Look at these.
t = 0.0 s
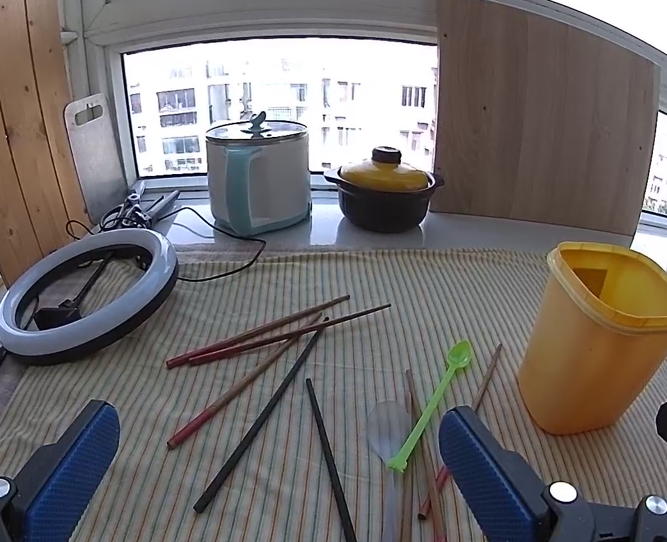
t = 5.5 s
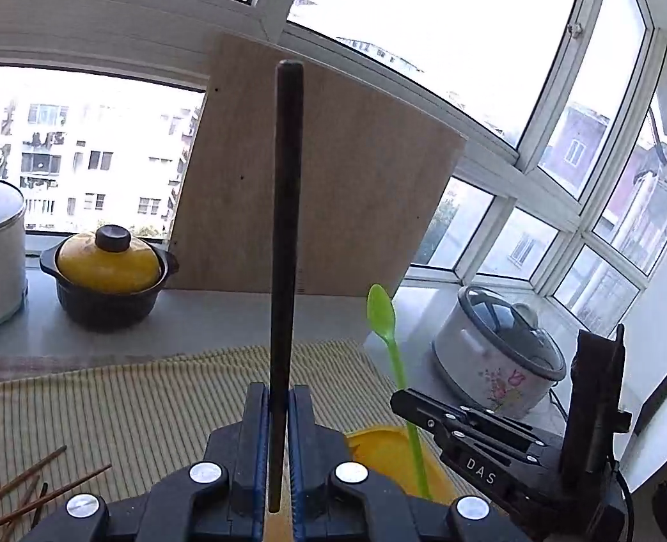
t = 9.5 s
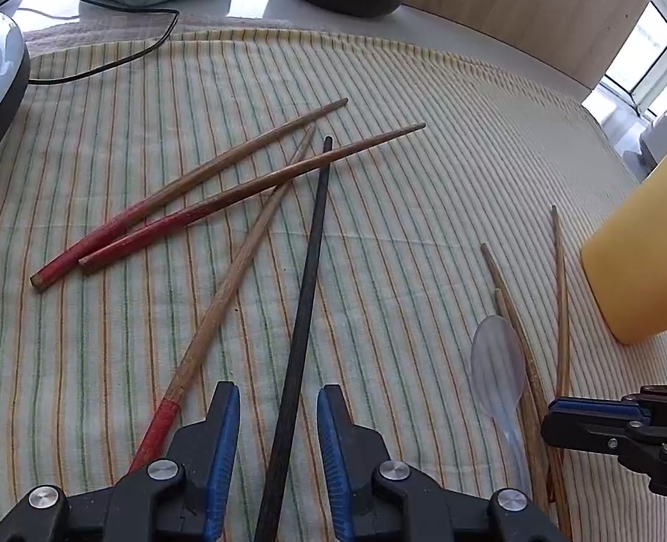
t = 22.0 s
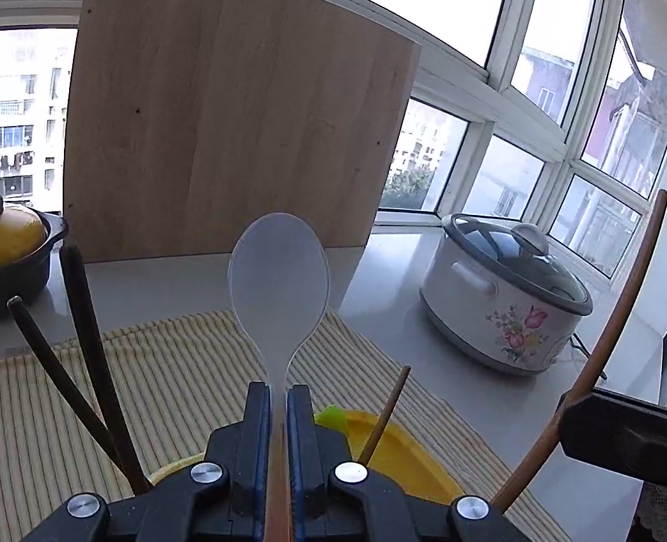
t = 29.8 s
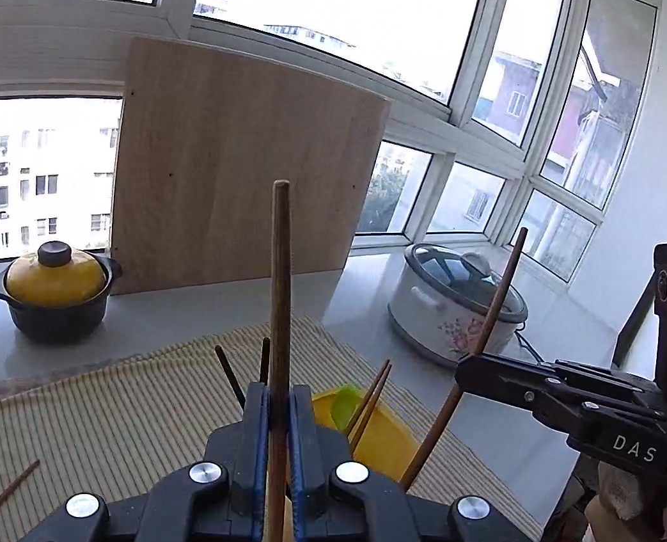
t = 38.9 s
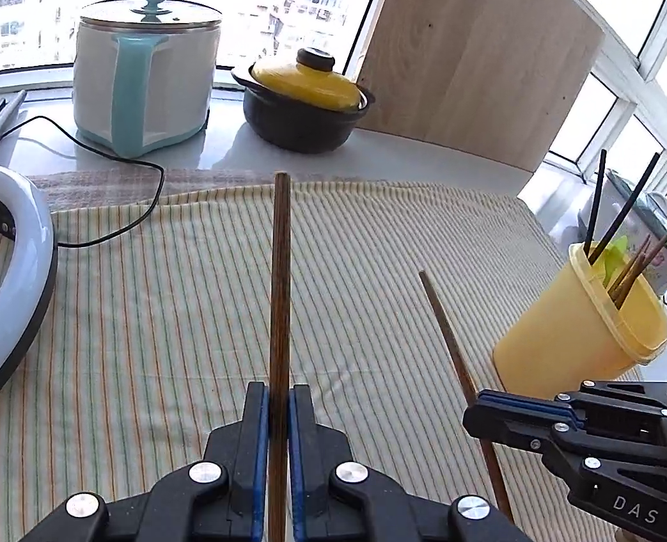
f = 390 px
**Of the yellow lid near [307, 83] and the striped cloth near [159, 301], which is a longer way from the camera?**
yellow lid

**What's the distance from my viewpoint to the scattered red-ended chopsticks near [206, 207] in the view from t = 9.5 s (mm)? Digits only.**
169

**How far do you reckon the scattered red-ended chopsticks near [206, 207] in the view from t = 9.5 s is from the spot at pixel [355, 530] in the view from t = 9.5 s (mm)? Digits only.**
145

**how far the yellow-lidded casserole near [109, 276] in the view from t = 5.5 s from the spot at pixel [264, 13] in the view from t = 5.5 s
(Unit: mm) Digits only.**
433

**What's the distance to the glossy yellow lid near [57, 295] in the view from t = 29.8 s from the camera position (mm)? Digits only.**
409

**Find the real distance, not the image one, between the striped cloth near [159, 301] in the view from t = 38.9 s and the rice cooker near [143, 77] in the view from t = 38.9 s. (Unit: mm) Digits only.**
201

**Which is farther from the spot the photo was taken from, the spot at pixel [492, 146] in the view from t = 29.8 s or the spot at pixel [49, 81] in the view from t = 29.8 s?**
spot at pixel [492, 146] in the view from t = 29.8 s

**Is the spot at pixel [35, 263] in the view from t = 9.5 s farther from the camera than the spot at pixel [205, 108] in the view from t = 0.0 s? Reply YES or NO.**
NO

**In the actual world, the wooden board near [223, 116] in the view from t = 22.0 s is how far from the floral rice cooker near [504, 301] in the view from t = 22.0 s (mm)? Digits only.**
439

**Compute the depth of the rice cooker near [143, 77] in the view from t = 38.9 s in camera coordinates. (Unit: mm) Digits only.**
290

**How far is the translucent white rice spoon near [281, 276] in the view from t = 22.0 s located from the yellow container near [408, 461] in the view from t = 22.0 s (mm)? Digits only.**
120

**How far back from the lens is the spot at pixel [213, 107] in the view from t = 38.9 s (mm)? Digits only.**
510

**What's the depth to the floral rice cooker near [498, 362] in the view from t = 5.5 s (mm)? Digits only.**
621

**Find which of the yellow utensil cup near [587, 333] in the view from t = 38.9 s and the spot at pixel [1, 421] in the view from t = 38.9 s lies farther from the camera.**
yellow utensil cup near [587, 333] in the view from t = 38.9 s

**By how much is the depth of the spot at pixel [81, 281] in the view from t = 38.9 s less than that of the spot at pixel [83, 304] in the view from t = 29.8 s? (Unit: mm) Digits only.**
179

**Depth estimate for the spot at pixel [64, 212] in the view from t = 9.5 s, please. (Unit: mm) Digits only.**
147

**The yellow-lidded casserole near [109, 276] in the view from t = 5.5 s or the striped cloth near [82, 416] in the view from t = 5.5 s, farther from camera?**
yellow-lidded casserole

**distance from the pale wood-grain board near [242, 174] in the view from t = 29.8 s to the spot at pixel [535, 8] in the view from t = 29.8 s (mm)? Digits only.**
1519

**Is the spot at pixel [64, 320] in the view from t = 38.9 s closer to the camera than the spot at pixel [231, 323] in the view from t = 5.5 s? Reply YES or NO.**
YES

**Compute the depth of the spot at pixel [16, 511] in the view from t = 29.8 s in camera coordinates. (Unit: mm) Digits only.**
225

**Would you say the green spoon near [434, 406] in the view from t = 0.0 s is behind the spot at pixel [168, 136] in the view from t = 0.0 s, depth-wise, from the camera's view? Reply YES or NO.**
NO

